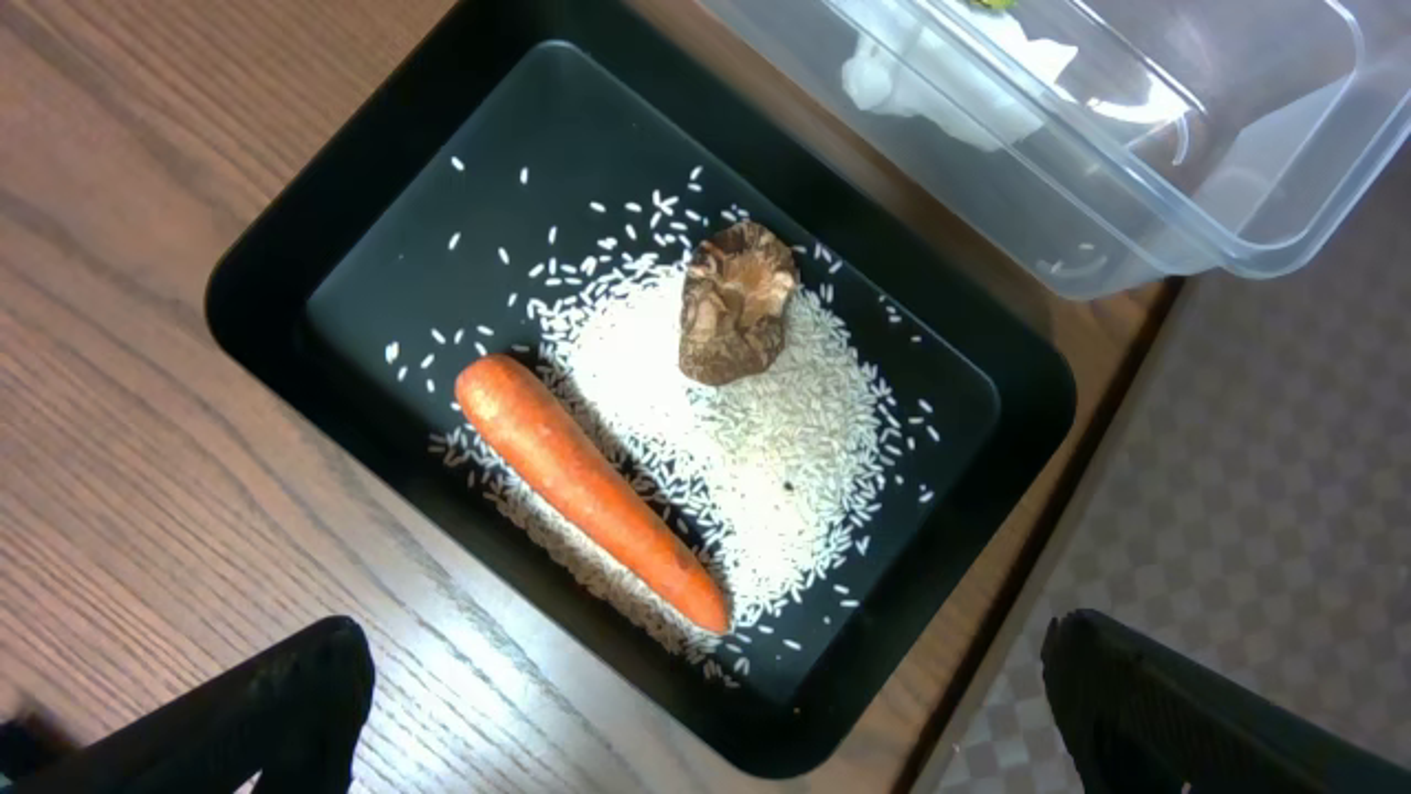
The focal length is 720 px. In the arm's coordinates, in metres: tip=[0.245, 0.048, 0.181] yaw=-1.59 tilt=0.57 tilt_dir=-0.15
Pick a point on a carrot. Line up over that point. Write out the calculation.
Carrot: at (516, 415)
Spot straight below the gripper: (670, 537)
Offset right in the image ≈ -0.055 m
Offset up in the image ≈ 0.043 m
Image right, in the arm's axes = (cos(yaw), sin(yaw)) = (cos(-1.59), sin(-1.59)) = (-0.019, -1.000)
Image up, in the arm's axes = (-sin(yaw), cos(yaw)) = (1.000, -0.019)
Move = offset right * image right + offset up * image up = -0.055 * (-0.019, -1.000) + 0.043 * (1.000, -0.019) = (0.044, 0.054) m
Target = tip + move = (0.245, 0.048) + (0.044, 0.054) = (0.289, 0.102) m
Length of the move = sqrt(0.044^2 + 0.054^2) = 0.070 m
Lined up before moving (within 0.02 m)? 0.070 >= 0.02, so no
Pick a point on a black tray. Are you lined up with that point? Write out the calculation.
Black tray: at (561, 91)
Spot straight below the gripper: (670, 537)
Offset right in the image ≈ -0.046 m
Offset up in the image ≈ 0.181 m
Image right, in the arm's axes = (cos(yaw), sin(yaw)) = (cos(-1.59), sin(-1.59)) = (-0.019, -1.000)
Image up, in the arm's axes = (-sin(yaw), cos(yaw)) = (1.000, -0.019)
Move = offset right * image right + offset up * image up = -0.046 * (-0.019, -1.000) + 0.181 * (1.000, -0.019) = (0.182, 0.043) m
Target = tip + move = (0.245, 0.048) + (0.182, 0.043) = (0.427, 0.091) m
Length of the move = sqrt(0.182^2 + 0.043^2) = 0.187 m
Lined up (within 0.02 m)? 0.187 >= 0.02, so no
